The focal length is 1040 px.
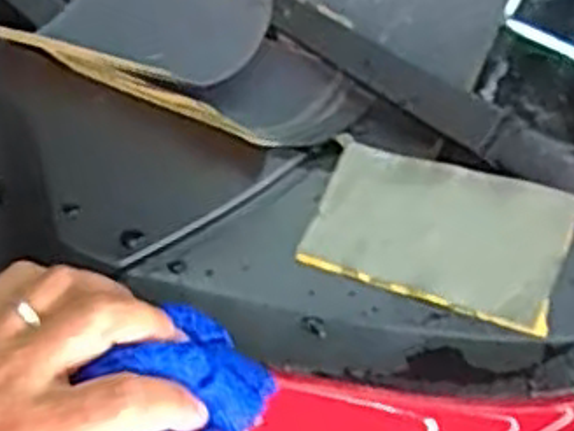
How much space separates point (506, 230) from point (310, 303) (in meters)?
0.10

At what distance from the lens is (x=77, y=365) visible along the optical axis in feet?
1.39

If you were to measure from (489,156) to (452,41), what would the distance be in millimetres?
94

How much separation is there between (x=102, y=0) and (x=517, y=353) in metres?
0.35

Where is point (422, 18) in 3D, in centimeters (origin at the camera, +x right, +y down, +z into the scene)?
(7.9, -11.5, 60.8)

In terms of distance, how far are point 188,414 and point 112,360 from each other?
38 millimetres

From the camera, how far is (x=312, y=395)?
0.47m

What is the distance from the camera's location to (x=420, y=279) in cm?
48.2

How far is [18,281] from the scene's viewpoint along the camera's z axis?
45.6 centimetres

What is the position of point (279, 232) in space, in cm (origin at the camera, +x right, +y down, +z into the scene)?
(-0.4, 0.8, 50.8)

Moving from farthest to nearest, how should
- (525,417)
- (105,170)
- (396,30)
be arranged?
(396,30)
(105,170)
(525,417)

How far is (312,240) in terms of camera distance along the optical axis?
501 millimetres

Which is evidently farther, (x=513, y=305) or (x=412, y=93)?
(x=412, y=93)

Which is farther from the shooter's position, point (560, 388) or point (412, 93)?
point (412, 93)

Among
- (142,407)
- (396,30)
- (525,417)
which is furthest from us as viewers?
(396,30)

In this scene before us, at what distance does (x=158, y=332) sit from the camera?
440mm

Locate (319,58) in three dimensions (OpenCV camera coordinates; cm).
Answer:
(1.9, -9.0, 60.2)

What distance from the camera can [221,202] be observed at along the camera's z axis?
52.3cm

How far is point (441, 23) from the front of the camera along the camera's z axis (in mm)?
602

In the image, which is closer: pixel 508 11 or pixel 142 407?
pixel 142 407

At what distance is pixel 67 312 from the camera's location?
0.43 meters

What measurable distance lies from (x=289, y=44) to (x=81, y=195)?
0.16m

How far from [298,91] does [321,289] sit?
0.491 ft
